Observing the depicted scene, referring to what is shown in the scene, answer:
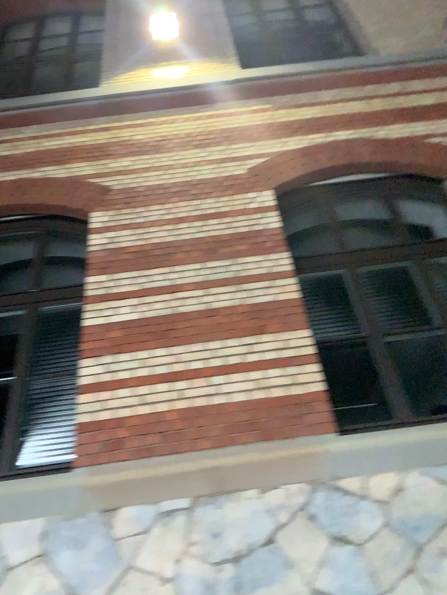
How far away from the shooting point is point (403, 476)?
9.30 feet

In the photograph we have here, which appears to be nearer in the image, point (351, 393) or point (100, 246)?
point (351, 393)

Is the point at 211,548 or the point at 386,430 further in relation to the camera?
the point at 386,430

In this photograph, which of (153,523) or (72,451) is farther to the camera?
(72,451)

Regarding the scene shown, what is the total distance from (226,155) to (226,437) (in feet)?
9.62

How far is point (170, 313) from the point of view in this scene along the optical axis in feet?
12.4

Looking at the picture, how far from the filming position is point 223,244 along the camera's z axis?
4.20 metres

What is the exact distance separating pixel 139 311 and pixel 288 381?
125 cm

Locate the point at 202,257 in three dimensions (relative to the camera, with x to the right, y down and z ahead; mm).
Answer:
(-165, -279, 4113)

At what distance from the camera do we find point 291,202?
4.76m

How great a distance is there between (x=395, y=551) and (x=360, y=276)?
7.48 ft

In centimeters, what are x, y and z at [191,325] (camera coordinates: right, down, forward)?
(-23, 25, 369)

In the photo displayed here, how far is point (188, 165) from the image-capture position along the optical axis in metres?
4.89

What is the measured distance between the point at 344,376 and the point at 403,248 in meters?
1.43

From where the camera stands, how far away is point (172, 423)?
3215mm

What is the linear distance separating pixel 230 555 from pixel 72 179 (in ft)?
12.0

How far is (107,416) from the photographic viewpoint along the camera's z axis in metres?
3.27

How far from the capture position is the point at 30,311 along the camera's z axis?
423 cm

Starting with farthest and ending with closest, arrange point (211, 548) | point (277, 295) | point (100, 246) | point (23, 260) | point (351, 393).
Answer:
point (23, 260)
point (100, 246)
point (277, 295)
point (351, 393)
point (211, 548)

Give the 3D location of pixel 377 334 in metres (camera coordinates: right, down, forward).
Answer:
(1.22, 0.34, 3.90)

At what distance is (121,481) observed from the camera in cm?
290

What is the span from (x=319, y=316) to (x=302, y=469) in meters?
1.49

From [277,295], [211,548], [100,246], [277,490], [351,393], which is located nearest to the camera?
[211,548]
